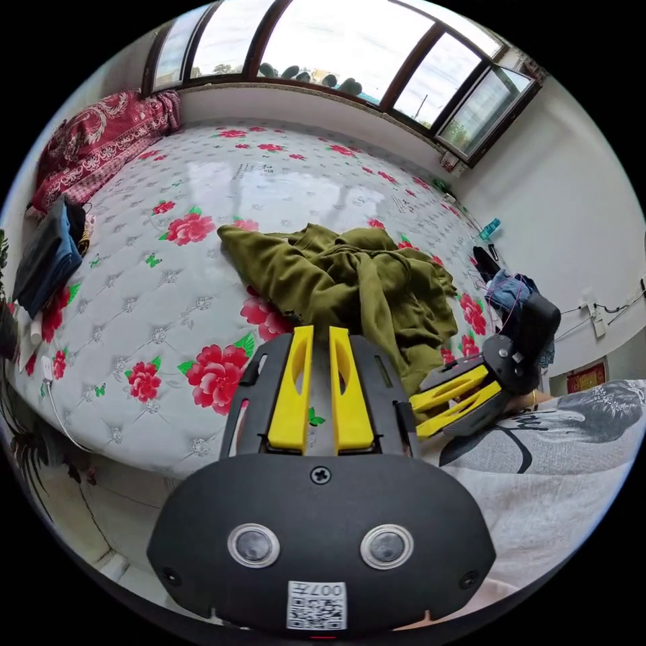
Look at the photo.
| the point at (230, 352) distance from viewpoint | 0.31 m. |
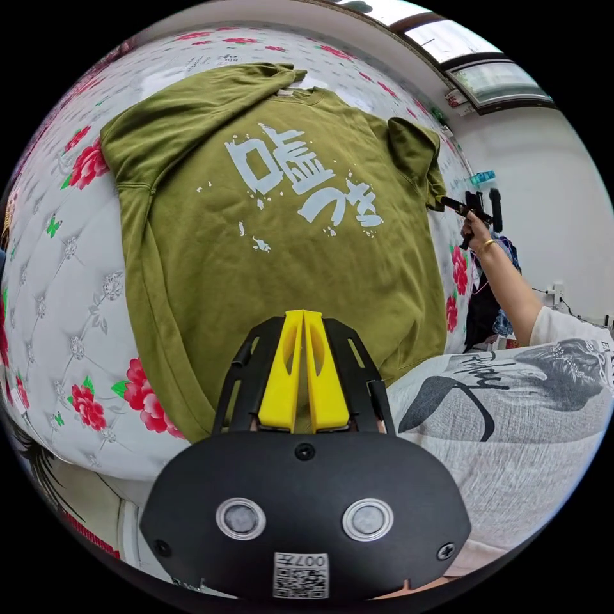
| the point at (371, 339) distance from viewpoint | 0.27 m. |
